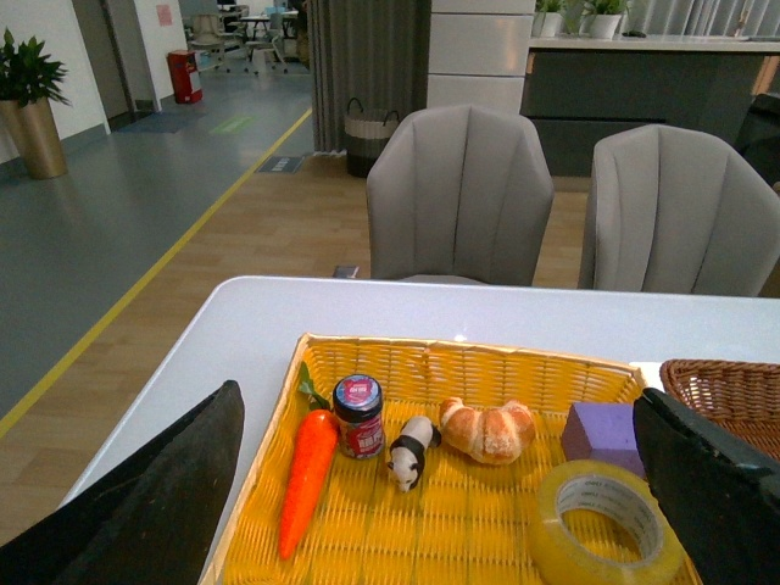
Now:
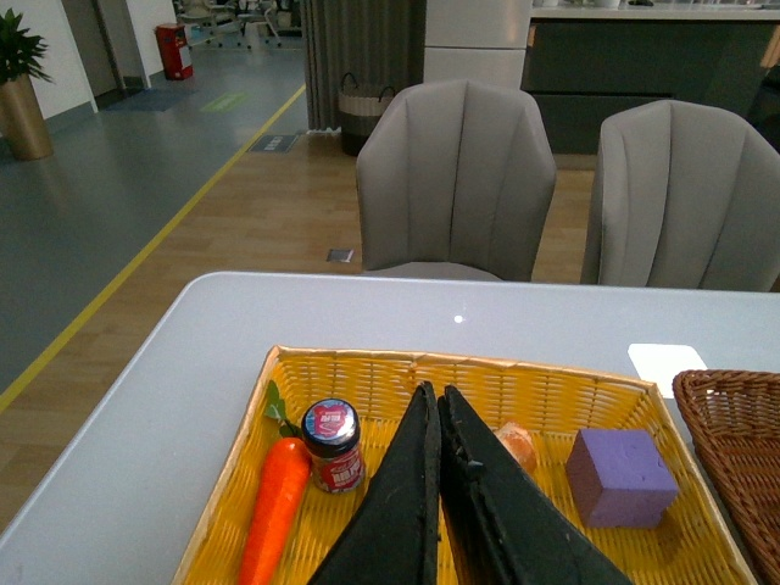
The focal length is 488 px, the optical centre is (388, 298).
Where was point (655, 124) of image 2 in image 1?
[644, 147]
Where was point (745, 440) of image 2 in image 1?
[725, 422]
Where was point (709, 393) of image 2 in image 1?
[693, 380]
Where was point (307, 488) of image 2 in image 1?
[335, 454]
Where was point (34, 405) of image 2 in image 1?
[51, 411]
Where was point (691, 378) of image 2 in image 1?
[676, 366]
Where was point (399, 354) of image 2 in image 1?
[414, 341]
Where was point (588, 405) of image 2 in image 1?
[581, 387]
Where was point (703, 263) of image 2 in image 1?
[693, 276]
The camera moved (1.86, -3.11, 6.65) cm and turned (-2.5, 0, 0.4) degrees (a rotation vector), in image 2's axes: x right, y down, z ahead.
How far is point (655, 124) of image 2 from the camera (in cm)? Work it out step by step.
In image 1: (644, 147)
Lens distortion: small
Corrected for the turn = (644, 147) rotated by (2.5, 0, -0.4) degrees = (647, 122)
Shift in x = 647 - 655 = -8 px, too small to triangulate
Depth by eye ≈ 92.2 cm
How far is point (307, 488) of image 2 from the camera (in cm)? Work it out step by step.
In image 1: (335, 454)
Lens distortion: small
Corrected for the turn = (335, 454) rotated by (2.5, 0, -0.4) degrees = (337, 431)
Shift in y = 431 - 488 = -57 px
Pixels from centre = 431 - 298 = 133 px
Depth = (focal length × move down - pixels from centre × move ahead) / shift = (488 × (-3.11) - 133 × 6.65) / (-57) = (-1517.68 - 884.45) / (-57) = -2402.13 / (-57) = 42.1 cm
